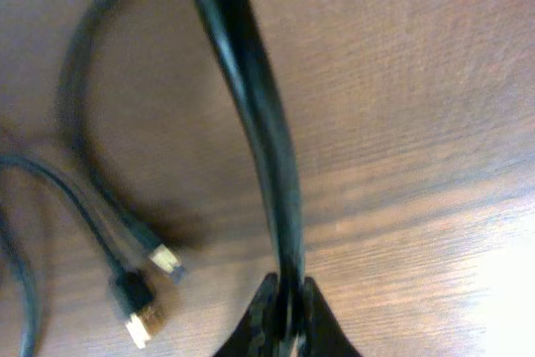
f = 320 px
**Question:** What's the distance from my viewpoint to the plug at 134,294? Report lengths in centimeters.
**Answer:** 14.8

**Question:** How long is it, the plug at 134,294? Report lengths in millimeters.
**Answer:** 32

